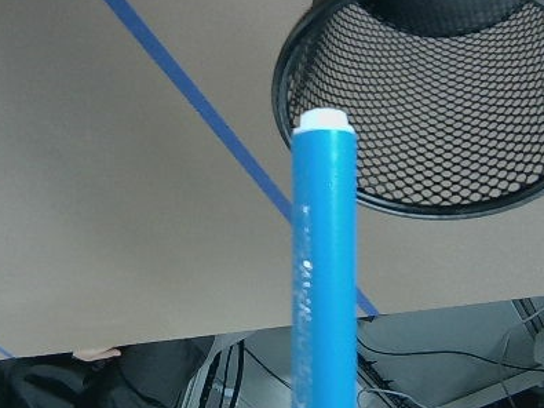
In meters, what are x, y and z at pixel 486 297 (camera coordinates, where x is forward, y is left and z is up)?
(0.408, -0.137, -0.060)

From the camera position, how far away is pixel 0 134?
0.384 meters

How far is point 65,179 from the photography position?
406 mm

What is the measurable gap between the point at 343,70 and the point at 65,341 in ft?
1.555

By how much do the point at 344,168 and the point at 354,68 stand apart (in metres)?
0.122

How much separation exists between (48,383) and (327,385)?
0.833m

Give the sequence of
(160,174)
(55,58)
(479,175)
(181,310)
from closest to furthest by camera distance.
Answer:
(479,175) < (55,58) < (160,174) < (181,310)

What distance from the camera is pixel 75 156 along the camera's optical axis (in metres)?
0.386

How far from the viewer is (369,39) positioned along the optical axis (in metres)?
0.258

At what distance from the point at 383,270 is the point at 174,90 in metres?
0.179

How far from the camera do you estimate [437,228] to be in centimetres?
36.5

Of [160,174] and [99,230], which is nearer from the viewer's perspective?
[160,174]

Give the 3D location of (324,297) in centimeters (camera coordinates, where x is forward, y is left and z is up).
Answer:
(13.2, -1.1, -1.9)

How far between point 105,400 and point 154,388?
6.9 centimetres

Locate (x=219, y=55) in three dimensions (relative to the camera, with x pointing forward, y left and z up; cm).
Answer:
(30.2, 2.5, 7.1)

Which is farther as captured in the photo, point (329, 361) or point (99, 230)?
point (99, 230)

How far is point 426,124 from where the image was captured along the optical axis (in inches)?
9.40

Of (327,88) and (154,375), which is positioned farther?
(154,375)

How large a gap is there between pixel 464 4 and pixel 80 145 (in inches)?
9.12

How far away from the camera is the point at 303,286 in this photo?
13.4 cm

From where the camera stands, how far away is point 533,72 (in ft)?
0.729

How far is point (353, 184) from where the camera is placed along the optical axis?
0.134 meters

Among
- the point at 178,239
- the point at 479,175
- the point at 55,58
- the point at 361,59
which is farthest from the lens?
the point at 178,239
